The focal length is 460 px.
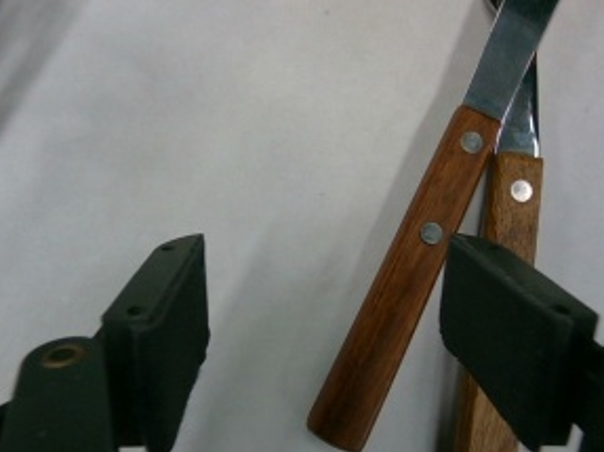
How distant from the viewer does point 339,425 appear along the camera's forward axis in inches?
4.87

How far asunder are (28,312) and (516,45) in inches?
6.38

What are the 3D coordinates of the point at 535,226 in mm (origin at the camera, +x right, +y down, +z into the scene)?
(66, 0, 130)

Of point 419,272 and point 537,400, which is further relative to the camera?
point 419,272

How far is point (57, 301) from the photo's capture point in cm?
12.8

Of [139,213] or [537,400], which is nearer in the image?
[537,400]

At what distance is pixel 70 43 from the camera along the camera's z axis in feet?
0.455

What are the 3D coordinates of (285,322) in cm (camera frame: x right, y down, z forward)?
(-0.5, 2.8, 13.0)

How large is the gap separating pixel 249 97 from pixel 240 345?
0.242ft

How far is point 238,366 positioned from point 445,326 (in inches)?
2.35

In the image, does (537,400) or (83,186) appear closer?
(537,400)

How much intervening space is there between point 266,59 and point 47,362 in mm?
108

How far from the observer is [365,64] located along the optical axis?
0.466 ft

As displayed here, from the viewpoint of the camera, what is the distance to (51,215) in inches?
5.17

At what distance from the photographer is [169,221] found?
0.436 feet

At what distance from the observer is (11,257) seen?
5.09 inches

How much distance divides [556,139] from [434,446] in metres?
0.098

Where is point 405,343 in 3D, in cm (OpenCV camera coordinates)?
(2.8, 3.3, 12.7)

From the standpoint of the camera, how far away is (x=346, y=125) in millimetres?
139

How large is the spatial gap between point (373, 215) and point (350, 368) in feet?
0.146

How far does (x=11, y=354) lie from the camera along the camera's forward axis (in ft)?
0.411
